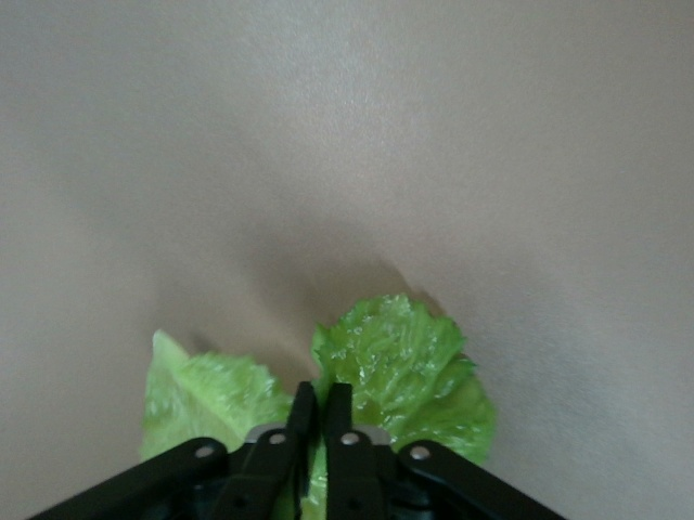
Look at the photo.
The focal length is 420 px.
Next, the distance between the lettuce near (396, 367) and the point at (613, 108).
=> 13.8 cm.
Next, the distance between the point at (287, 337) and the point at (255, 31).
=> 13.6 cm.
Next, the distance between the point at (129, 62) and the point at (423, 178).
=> 13.9 cm.
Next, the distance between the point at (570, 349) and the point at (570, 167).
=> 8.1 cm.
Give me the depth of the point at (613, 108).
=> 17.2 cm.
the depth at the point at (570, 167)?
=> 17.7 cm.
